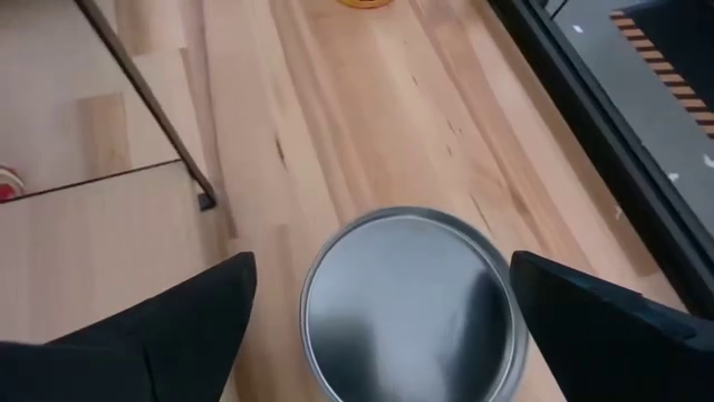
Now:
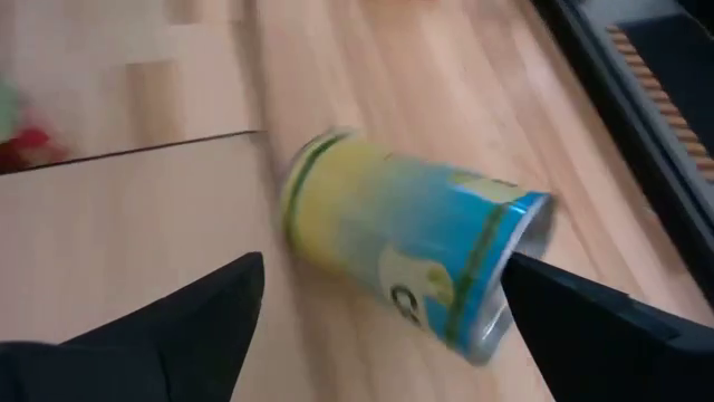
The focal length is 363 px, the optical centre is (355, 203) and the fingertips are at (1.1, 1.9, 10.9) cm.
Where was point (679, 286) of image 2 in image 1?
[649, 286]
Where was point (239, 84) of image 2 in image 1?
[189, 111]
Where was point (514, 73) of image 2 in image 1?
[470, 73]
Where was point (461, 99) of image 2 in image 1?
[413, 108]
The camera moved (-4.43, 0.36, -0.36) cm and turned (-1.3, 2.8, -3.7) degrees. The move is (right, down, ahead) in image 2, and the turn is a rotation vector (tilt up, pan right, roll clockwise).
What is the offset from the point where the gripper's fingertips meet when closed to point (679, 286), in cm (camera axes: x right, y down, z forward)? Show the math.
In image 1: (649, 286)
Lens distortion: small
Without the rotation = (649, 286) rotated by (1.3, -2.8, 3.7) degrees = (614, 292)
Shift in x = 614 - 679 = -65 px
Pixels from centre = 614 - 355 = 259 px
Depth = (focal length × move right - pixels from centre × move ahead) / shift = (363 × (-4.43) - 259 × (-0.36)) / (-65) = (-1608.09 - (-93.24)) / (-65) = -1514.85 / (-65) = 23.3 cm
Right of the camera ≈ 21.1 cm
Down from the camera ≈ 5.4 cm
Offset = (right, down, depth) - fingertips = (21.1, 5.4, 23.3) - (1.1, 1.9, 10.9) = (20.0, 3.5, 12.4) cm
Is that point where the fingertips would close? no
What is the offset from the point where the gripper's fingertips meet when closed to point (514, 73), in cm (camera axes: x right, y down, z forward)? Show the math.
In image 1: (470, 73)
Lens distortion: small
Without the rotation = (470, 73) rotated by (1.3, -2.8, 3.7) degrees = (460, 73)
Shift in x = 460 - 514 = -54 px
Pixels from centre = 460 - 355 = 105 px
Depth = (focal length × move right - pixels from centre × move ahead) / shift = (363 × (-4.43) - 105 × (-0.36)) / (-54) = (-1608.09 - (-37.8)) / (-54) = -1570.29 / (-54) = 29.1 cm
Right of the camera ≈ 12.9 cm
Down from the camera ≈ -10.6 cm
Offset = (right, down, depth) - fingertips = (12.9, -10.6, 29.1) - (1.1, 1.9, 10.9) = (11.8, -12.5, 18.2) cm
Is that point where the fingertips would close? no
